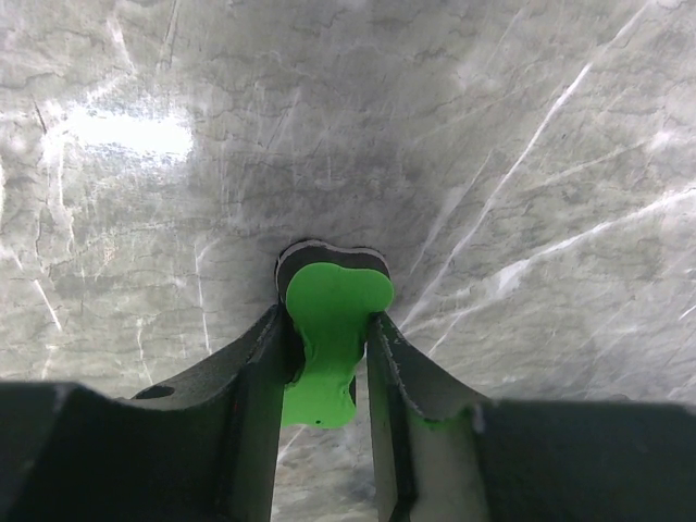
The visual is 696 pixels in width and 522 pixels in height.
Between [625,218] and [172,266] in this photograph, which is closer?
[172,266]

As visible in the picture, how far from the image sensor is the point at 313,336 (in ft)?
0.44

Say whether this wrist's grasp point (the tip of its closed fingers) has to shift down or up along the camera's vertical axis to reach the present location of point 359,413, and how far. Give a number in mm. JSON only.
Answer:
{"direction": "down", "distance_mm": 50}

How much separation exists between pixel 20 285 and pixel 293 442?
126mm

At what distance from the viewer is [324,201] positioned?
0.432 ft

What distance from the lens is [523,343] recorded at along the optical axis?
0.607 feet

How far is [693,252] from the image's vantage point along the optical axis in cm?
17.3

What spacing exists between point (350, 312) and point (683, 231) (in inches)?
5.43

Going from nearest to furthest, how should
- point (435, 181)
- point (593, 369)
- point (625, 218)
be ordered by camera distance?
point (435, 181) → point (625, 218) → point (593, 369)

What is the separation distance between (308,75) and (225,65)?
2.1 centimetres

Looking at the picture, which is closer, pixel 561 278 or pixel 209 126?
pixel 209 126

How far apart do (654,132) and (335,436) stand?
0.17 metres

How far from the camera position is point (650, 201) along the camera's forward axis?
154 mm

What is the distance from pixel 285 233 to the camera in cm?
13.5

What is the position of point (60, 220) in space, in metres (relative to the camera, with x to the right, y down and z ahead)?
(-0.082, -0.012, 0.121)

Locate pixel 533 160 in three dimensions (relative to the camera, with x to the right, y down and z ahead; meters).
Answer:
(0.060, -0.033, 0.136)

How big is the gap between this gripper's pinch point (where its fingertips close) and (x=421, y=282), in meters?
0.04

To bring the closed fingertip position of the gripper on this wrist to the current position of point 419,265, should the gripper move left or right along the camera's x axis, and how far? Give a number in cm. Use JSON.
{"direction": "right", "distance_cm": 3.2}

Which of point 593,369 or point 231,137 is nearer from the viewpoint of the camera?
point 231,137

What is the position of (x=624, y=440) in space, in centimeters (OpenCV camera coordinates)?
(2.1, 1.4, 3.2)

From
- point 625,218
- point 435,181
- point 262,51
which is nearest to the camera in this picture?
point 262,51

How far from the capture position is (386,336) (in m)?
0.11

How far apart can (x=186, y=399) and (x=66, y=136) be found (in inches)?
3.23

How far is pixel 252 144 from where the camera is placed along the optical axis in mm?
118

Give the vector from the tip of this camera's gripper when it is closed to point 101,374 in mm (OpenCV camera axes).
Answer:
(-84, 23, 5)

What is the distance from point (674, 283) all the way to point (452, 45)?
5.80 inches

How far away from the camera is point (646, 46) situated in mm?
122
